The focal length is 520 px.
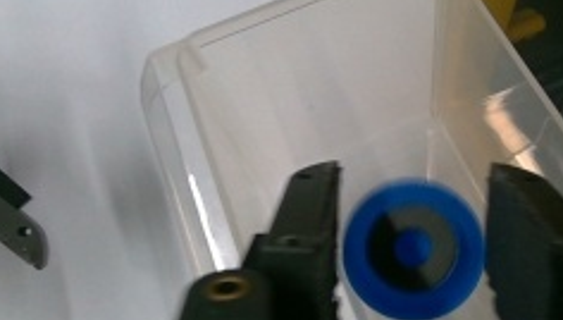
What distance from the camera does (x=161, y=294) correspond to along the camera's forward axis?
0.677 feet

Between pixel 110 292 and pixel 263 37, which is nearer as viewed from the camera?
pixel 263 37

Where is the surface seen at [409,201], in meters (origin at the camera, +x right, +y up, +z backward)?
(0.022, -0.007, -0.087)

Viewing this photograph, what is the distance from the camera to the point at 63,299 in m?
0.21

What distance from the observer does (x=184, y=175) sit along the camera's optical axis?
11.0cm

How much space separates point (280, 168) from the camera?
0.20m

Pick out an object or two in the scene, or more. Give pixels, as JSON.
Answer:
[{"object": "blue disc", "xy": [411, 249]}, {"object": "clear drawer", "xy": [251, 68]}]

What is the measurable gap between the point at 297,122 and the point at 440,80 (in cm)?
4.9

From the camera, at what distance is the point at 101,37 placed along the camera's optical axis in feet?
0.88

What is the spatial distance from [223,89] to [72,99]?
0.14 metres

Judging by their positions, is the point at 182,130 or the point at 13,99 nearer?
the point at 182,130

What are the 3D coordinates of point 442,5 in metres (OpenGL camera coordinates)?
(0.043, 0.041, -0.135)

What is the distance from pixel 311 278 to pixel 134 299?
0.16 metres

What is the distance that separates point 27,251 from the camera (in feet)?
0.54

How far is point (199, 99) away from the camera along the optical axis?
0.12 m

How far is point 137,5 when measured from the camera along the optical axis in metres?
0.27

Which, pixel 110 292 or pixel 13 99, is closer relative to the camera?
pixel 110 292
